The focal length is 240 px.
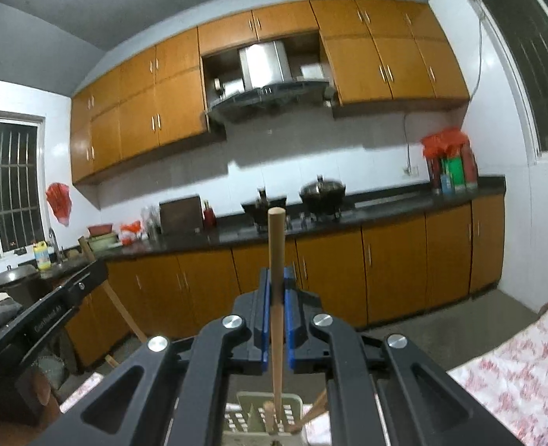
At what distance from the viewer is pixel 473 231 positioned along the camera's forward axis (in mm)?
1159

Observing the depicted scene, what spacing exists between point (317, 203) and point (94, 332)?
188.4 cm

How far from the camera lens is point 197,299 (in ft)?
4.835

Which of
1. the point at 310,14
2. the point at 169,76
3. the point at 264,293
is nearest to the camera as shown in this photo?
the point at 264,293

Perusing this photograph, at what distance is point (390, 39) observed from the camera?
1.216m

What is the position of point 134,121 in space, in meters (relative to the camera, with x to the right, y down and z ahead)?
(-1.112, -0.793, 1.558)

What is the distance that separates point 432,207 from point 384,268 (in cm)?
46.7

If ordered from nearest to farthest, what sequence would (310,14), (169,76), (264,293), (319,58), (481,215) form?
(264,293) < (481,215) < (310,14) < (169,76) < (319,58)

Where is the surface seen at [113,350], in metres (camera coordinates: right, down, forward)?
(-1.289, 1.040, 1.419)

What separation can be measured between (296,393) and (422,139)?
200.1 cm

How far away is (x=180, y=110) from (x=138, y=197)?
1.012 metres

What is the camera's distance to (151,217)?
193.2 centimetres

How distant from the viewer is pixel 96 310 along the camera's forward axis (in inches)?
53.91

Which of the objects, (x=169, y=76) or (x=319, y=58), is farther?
(x=319, y=58)

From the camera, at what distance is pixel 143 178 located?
2021mm

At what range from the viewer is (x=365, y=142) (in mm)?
1718

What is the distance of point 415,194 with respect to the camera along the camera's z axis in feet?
5.394

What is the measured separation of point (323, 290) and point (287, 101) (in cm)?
126.9

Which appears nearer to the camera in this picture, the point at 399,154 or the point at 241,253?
the point at 241,253

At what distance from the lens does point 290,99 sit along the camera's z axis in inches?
59.16

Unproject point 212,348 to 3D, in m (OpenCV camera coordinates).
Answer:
(-0.019, 0.038, 0.064)

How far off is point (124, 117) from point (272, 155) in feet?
4.241

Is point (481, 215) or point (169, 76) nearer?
point (481, 215)
